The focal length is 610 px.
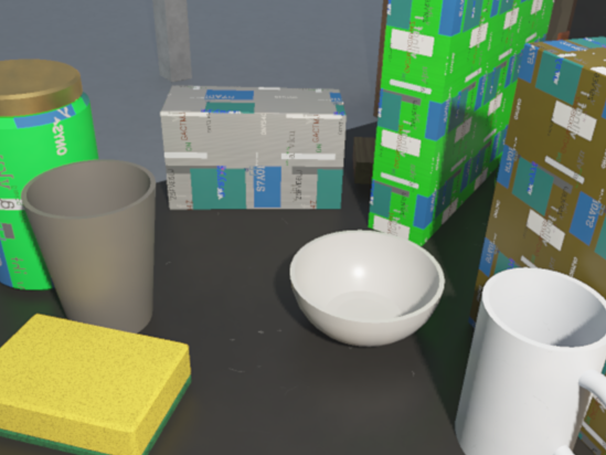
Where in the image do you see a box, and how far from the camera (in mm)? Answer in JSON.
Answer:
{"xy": [253, 147], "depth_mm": 540}

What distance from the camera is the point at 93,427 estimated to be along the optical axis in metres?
0.330

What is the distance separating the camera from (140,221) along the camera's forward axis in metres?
0.382

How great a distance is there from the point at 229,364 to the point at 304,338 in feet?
0.179

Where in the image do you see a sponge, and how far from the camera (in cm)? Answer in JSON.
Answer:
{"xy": [80, 389], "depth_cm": 34.6}

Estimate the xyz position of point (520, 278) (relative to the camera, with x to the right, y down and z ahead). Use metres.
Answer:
(0.121, 0.029, 0.334)

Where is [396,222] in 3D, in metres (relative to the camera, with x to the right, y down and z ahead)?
(0.082, -0.004, 0.529)

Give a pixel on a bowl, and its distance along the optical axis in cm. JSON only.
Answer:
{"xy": [365, 286], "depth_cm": 46.6}

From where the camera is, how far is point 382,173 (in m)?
0.516

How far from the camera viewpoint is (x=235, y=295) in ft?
1.529

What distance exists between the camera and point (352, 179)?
63.0cm

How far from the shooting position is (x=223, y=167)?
549 millimetres

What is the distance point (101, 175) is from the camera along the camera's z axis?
423mm

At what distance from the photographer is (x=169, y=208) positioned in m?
0.573

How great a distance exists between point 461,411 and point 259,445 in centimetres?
11.6
